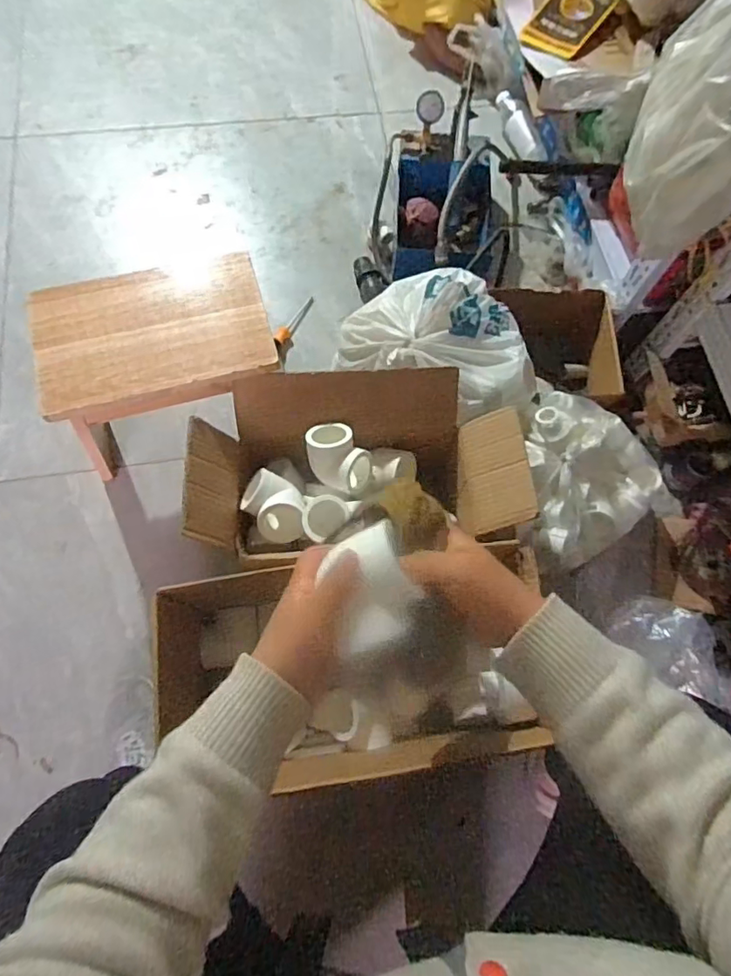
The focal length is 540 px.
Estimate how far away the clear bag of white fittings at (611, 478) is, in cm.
85.5
